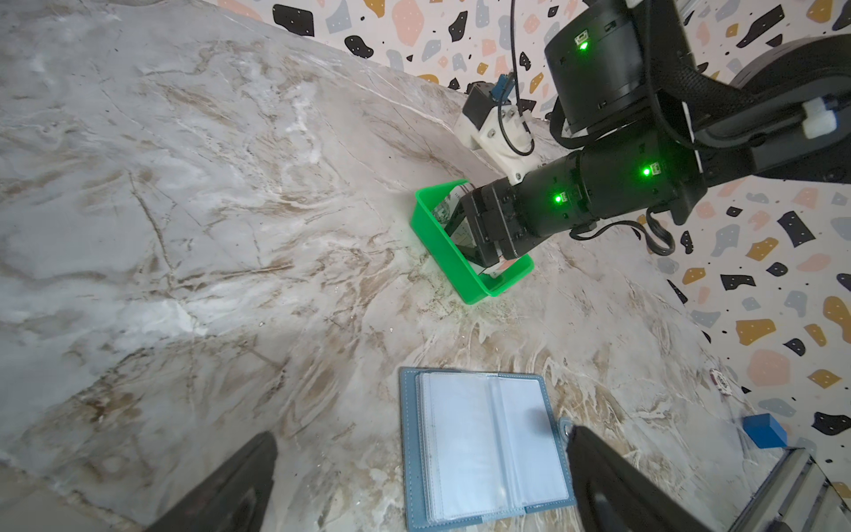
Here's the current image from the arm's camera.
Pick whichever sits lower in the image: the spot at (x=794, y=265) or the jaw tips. the jaw tips
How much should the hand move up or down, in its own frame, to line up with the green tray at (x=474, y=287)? down by 0.056 meters
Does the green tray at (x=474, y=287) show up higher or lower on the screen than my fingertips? higher
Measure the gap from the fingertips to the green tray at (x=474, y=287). 0.215 meters
